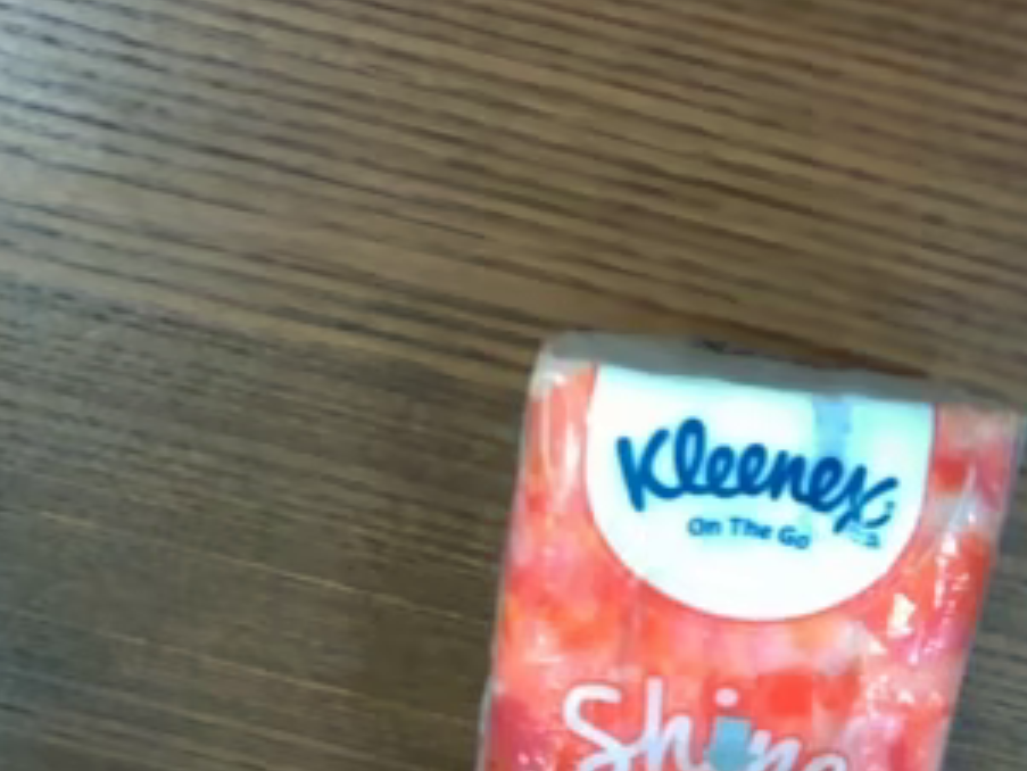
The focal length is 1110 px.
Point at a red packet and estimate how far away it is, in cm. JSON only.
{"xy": [762, 503], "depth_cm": 11.5}
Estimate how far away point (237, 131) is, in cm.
13.9
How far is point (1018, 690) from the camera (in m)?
0.151
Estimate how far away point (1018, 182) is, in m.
0.137
